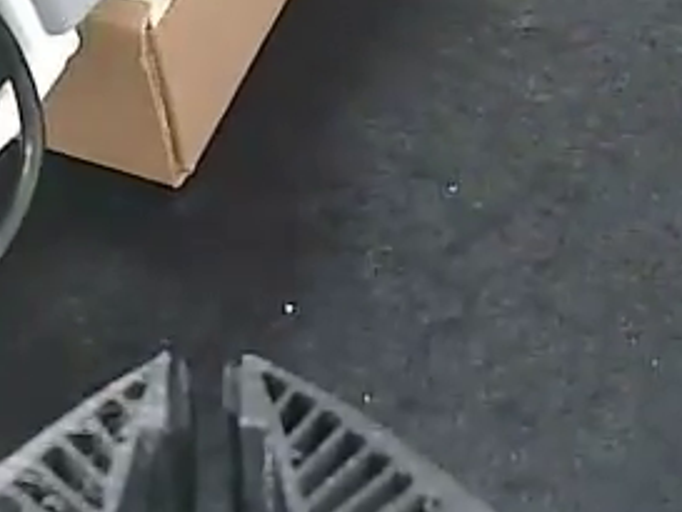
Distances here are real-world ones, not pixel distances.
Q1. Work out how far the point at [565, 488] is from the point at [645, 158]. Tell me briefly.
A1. approx 80 mm

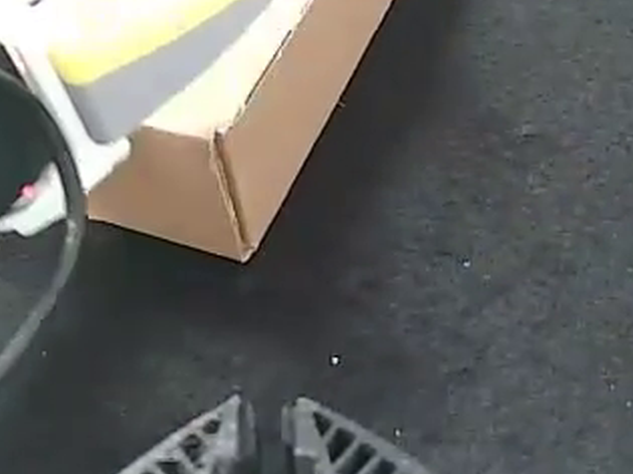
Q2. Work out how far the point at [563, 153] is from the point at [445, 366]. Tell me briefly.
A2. approx 80 mm

